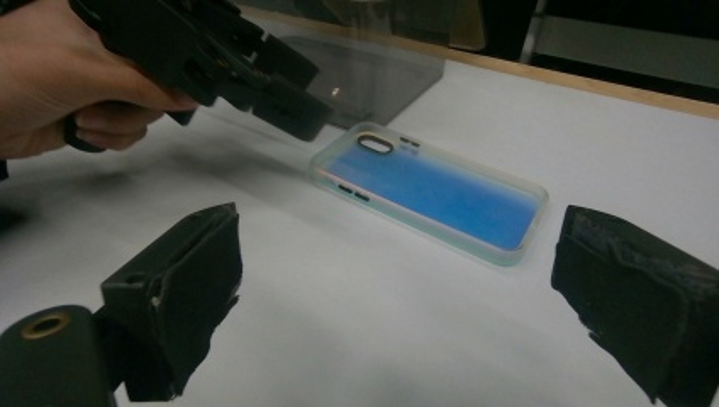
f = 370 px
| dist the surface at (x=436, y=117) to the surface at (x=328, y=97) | 10 cm |
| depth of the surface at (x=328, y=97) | 29 cm |
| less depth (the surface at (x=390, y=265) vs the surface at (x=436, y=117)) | The surface at (x=390, y=265) |
